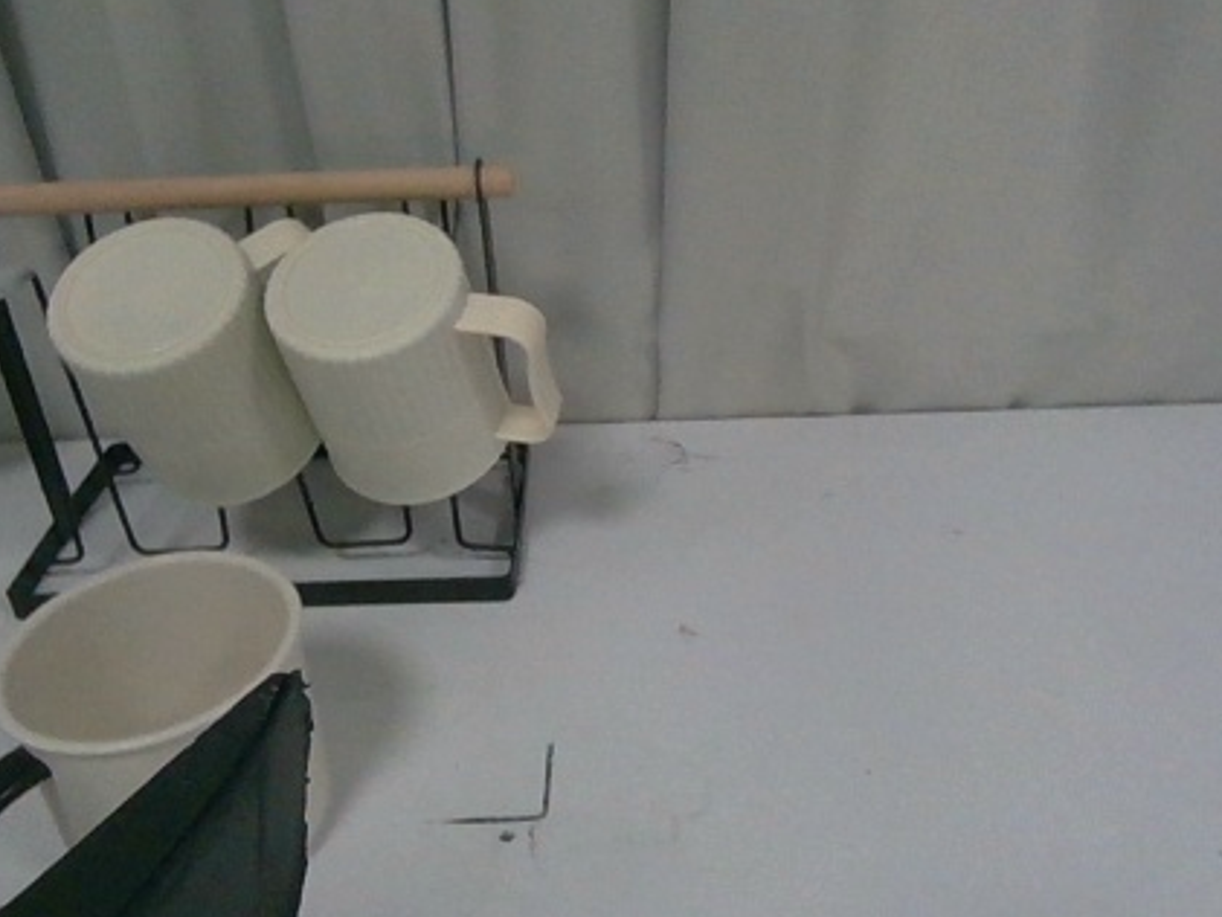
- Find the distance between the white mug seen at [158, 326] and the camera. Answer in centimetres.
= 41.6
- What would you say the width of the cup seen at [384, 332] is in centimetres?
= 8.9
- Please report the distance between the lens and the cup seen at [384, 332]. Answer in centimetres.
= 41.3
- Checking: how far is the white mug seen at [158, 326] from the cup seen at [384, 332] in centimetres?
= 8.3
